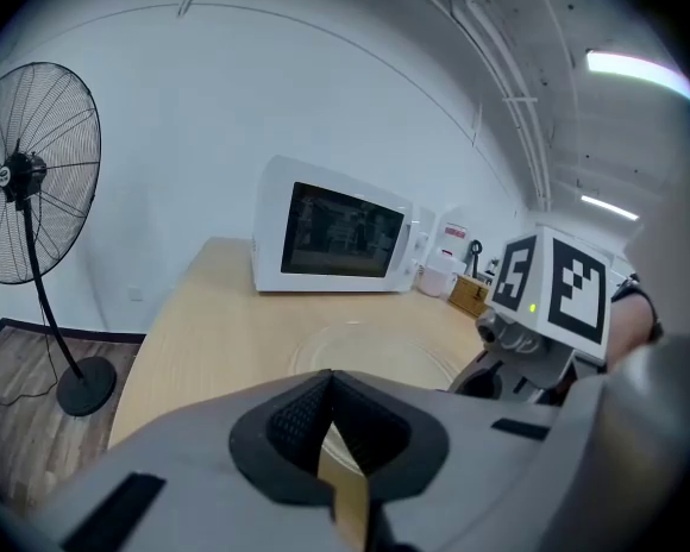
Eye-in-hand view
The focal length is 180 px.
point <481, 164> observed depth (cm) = 176
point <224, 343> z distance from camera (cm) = 20
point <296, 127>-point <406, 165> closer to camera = point <296, 127>
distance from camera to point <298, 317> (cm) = 30
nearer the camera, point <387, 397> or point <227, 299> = point <387, 397>
